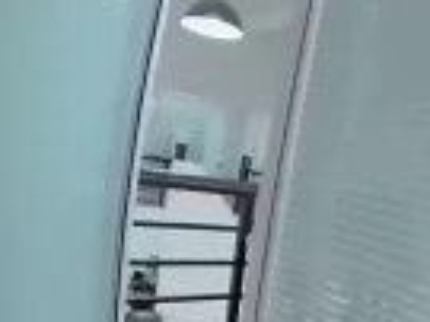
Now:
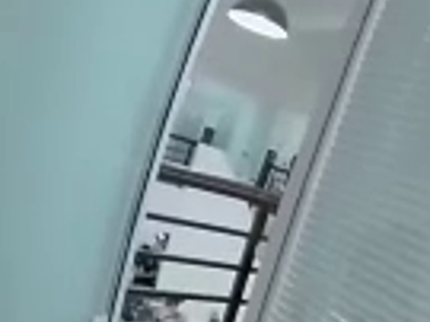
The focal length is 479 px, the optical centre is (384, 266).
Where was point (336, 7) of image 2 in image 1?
[285, 1]
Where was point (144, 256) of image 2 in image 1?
[139, 274]
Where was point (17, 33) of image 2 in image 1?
out of view
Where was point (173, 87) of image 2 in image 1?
[138, 101]
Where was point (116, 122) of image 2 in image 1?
[90, 132]
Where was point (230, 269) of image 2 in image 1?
[225, 265]
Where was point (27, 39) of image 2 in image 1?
out of view
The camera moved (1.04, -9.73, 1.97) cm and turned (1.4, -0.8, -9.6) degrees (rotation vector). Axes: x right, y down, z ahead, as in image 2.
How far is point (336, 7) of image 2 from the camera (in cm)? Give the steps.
Same point in image 1: (285, 1)
Lens distortion: too large to triangulate
Depth ≈ 258.7 cm
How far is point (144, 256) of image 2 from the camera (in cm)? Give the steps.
Same point in image 1: (139, 274)
Lens distortion: too large to triangulate
Depth ≈ 203.9 cm
